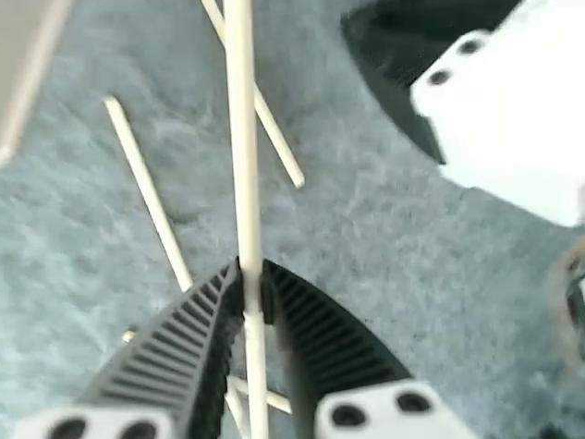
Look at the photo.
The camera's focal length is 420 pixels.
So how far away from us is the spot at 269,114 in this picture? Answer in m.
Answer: 0.19 meters.
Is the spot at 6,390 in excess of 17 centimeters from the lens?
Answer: Yes.
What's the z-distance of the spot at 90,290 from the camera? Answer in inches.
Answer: 8 inches.
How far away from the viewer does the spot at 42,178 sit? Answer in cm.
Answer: 21 centimeters.
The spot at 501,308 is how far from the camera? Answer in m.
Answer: 0.20 meters.
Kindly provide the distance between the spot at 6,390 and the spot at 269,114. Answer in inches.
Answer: 8 inches.
